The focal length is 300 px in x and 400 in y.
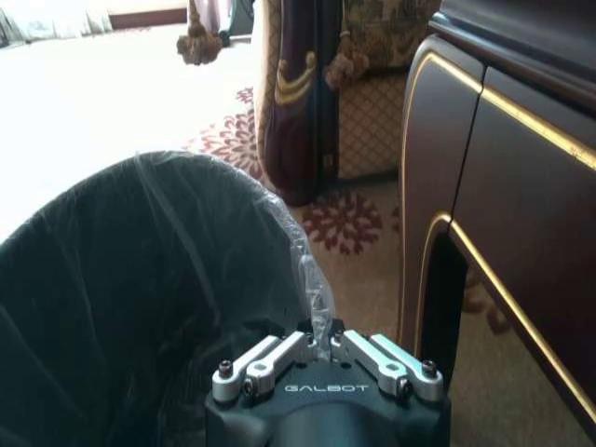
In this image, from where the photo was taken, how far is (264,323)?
0.251 meters

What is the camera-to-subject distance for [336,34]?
0.662 metres

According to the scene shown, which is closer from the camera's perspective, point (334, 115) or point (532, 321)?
point (532, 321)

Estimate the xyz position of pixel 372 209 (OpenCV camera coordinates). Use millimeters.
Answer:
(194, -43, 837)

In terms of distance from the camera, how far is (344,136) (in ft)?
2.599

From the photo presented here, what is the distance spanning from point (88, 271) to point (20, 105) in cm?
184.9

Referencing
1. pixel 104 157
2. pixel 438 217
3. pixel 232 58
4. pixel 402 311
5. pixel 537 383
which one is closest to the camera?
pixel 438 217

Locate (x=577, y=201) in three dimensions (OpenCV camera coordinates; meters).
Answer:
(0.153, -0.012, 0.167)

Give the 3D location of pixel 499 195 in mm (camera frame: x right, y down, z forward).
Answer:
(143, -20, 219)

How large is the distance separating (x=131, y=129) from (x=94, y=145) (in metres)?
0.145

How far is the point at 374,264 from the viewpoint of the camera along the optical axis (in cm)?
70.4

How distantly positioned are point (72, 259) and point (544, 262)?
326 millimetres

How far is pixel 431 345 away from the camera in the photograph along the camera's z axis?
372 mm

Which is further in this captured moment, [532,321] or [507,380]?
[507,380]

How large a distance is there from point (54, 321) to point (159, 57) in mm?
2133

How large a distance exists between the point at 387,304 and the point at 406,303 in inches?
10.12

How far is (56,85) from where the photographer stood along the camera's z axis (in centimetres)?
169.8

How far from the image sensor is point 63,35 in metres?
2.554

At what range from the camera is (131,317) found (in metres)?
0.255

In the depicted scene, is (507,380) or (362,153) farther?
(362,153)

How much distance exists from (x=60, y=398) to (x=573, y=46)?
361mm

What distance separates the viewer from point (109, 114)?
1.382 meters

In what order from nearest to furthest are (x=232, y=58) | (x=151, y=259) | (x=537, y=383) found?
1. (x=151, y=259)
2. (x=537, y=383)
3. (x=232, y=58)
